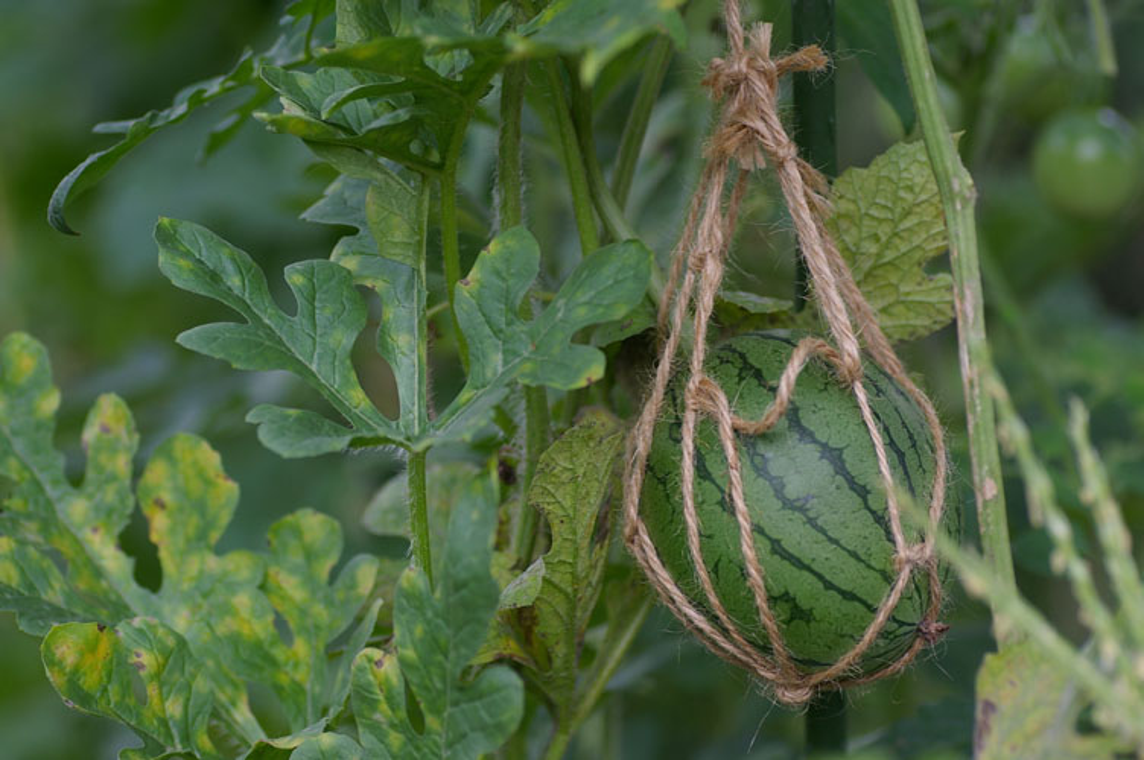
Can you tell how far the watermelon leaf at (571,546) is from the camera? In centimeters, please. 72.5 centimeters
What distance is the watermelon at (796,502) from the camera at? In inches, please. 26.9 inches
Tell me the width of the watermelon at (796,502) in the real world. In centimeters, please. 10.9 centimeters
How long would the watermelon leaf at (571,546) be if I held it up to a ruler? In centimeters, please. 12.1 centimeters
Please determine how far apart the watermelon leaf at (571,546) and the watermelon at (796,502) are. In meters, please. 0.095 meters
